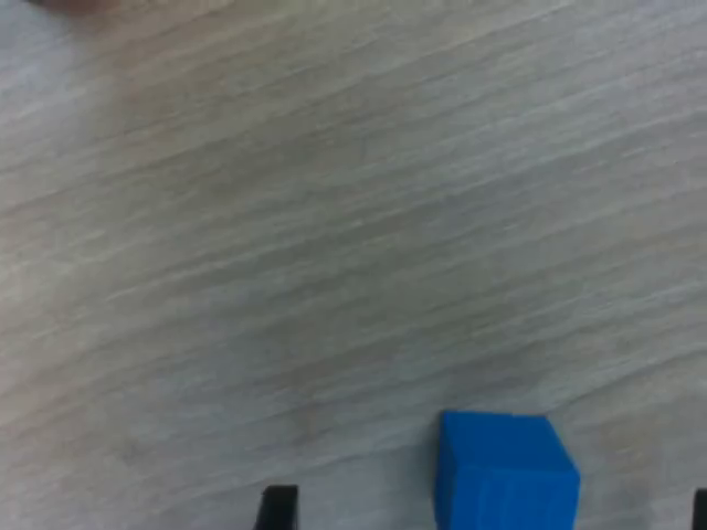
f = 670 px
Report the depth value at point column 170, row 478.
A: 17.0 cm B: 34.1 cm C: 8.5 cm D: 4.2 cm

A

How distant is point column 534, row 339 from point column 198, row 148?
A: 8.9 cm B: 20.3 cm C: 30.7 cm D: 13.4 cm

A

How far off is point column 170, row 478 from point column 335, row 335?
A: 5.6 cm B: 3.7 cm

A

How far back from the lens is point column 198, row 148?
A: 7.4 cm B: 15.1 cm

B

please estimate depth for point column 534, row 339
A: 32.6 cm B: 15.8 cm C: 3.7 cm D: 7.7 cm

B

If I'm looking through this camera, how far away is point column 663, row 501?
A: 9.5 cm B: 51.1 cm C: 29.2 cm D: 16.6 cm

D

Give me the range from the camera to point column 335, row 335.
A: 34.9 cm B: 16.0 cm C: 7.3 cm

B

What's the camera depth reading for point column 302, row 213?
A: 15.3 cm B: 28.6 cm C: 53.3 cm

A

